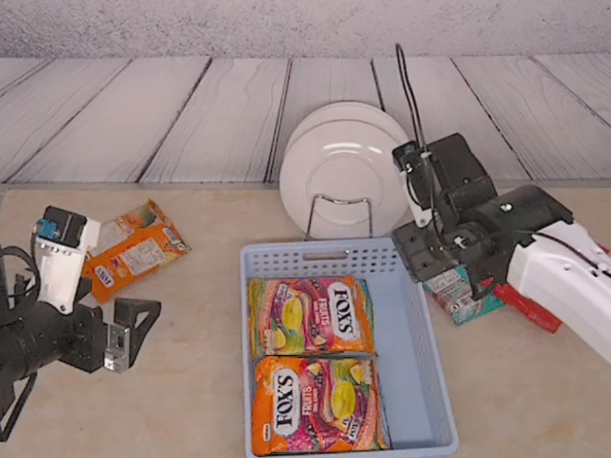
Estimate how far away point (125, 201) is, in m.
1.22
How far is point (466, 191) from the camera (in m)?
0.67
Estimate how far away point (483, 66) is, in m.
1.09
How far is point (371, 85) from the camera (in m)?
1.11
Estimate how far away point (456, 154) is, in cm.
67.1
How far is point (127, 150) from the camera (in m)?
1.22
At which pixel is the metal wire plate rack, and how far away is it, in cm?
(319, 197), 104.3 cm
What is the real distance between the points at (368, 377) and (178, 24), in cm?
56.6
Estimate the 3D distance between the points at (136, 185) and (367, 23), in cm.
50.0
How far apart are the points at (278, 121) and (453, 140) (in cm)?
52.6
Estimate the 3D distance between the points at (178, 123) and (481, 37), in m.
0.49
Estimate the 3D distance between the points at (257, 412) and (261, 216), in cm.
38.4
